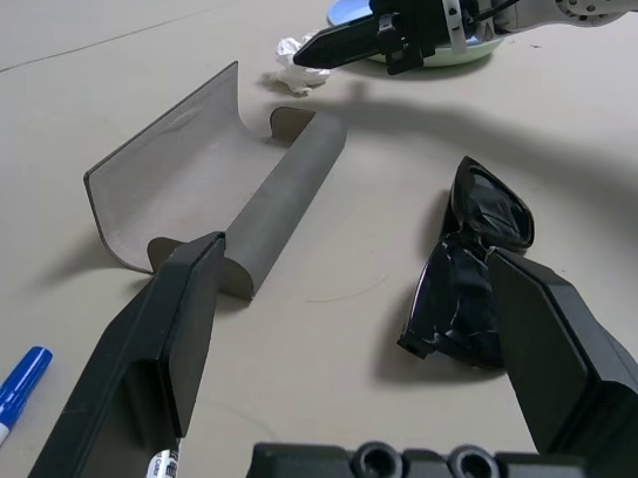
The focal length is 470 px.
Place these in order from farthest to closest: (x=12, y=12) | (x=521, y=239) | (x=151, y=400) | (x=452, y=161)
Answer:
(x=12, y=12), (x=452, y=161), (x=521, y=239), (x=151, y=400)

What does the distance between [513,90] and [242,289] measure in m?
0.323

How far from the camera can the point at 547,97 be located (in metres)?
0.401

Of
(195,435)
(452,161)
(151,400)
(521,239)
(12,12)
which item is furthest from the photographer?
(12,12)

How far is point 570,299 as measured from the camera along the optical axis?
96 millimetres

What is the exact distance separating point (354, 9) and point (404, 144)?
0.852 feet

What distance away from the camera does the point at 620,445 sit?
0.077 meters

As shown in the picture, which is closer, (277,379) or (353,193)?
(277,379)

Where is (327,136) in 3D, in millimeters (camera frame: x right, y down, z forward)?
(6, -67, 303)

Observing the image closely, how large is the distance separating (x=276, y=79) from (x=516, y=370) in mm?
370

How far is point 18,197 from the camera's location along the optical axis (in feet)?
0.950

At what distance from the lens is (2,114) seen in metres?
0.370

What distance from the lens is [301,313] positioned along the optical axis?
22.2 centimetres

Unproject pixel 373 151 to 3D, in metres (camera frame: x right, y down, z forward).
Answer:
(0.039, -0.063, 0.333)

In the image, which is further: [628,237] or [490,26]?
[490,26]

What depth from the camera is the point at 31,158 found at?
12.71 inches

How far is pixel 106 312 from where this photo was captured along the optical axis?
22.2 cm

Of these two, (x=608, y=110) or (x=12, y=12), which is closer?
(x=608, y=110)

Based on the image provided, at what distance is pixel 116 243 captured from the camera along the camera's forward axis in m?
0.244

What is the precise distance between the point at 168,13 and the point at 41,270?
44.1cm

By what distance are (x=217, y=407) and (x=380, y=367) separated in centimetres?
7.0

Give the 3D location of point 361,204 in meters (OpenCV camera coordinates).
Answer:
(0.026, -0.021, 0.286)

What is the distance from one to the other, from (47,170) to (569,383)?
332 mm
